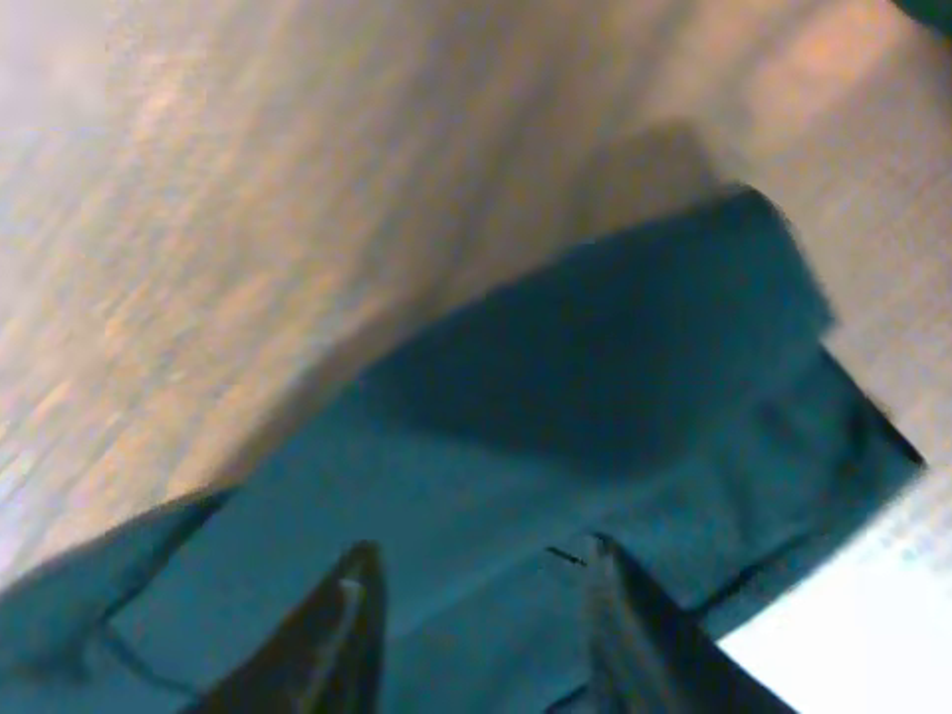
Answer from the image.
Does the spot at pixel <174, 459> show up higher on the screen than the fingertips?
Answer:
Yes.
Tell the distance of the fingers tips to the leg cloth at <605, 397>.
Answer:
~6.7 centimeters.
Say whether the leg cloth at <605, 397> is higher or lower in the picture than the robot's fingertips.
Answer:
Higher.
